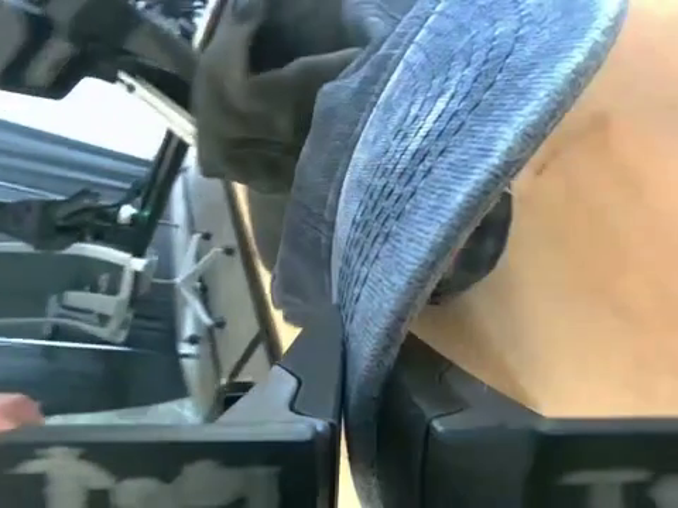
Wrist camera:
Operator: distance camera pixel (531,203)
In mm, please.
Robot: It's 184 millimetres away.
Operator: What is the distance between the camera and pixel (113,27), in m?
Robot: 0.193 metres.
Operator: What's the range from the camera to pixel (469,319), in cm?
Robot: I'd estimate 20.0 centimetres.
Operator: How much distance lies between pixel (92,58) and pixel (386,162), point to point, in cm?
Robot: ~18.0 centimetres
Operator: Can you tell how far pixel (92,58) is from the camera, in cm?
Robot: It's about 20.2 centimetres away.
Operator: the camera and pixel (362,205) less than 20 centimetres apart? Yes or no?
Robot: yes
